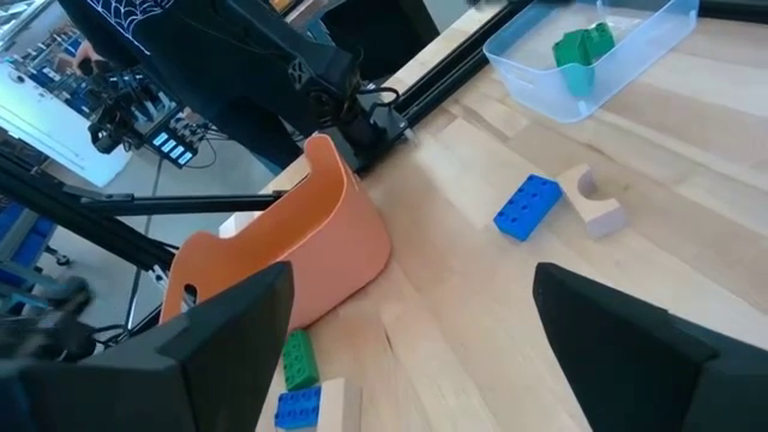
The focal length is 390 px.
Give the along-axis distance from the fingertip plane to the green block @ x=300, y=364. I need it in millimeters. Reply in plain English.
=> The forward distance from the fingertips along the tool axis to the green block @ x=300, y=364 is 236 mm.
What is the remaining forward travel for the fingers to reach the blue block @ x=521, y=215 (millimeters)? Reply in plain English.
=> The along-axis distance from the fingertips to the blue block @ x=521, y=215 works out to 251 mm.
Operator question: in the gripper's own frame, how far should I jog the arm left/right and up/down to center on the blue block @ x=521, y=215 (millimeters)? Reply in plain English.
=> Aligning the claw with the blue block @ x=521, y=215 in gripper coordinates takes 123 mm right and 77 mm down.
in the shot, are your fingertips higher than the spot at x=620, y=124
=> No.
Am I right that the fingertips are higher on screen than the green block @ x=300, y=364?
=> Yes.
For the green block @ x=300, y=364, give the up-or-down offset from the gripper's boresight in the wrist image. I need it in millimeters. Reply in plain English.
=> The TCP, moving up or down in the tool frame to center on the green block @ x=300, y=364, needs to go 243 mm down.
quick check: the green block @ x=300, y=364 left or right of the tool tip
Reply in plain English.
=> Relative to the gripper, the green block @ x=300, y=364 is on the left.
